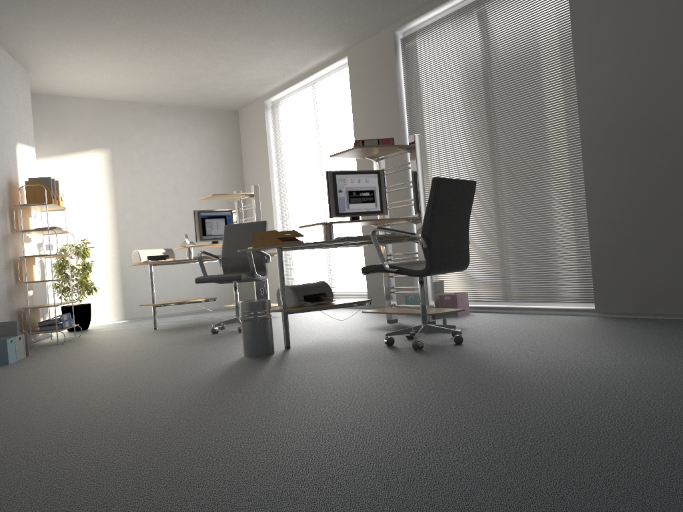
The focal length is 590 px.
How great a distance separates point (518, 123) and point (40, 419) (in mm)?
4204

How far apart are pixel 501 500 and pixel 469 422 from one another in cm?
65

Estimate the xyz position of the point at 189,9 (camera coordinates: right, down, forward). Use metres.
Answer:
(-1.38, -2.26, 5.40)

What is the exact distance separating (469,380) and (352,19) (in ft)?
14.4

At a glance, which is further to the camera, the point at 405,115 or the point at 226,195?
the point at 226,195

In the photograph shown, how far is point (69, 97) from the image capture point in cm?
766

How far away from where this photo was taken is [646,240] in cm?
420

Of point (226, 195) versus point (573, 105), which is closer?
point (573, 105)

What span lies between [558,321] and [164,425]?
3.14m

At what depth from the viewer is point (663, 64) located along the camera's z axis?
403 centimetres

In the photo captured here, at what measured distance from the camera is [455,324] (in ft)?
15.6

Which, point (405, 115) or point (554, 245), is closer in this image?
point (554, 245)

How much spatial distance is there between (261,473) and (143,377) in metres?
2.01

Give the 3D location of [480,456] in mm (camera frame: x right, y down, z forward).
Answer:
(404, 582, 1719)

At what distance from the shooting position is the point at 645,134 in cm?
416

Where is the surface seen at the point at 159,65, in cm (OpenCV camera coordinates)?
(-209, -219, 681)

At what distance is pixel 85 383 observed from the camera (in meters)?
3.46

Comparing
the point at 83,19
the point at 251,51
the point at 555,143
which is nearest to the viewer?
the point at 555,143

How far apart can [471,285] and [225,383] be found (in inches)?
124

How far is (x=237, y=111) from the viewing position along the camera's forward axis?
9076 mm

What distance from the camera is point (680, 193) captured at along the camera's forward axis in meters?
4.00

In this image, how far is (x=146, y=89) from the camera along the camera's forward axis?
7624mm

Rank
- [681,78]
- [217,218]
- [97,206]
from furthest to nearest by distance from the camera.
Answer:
[97,206]
[217,218]
[681,78]
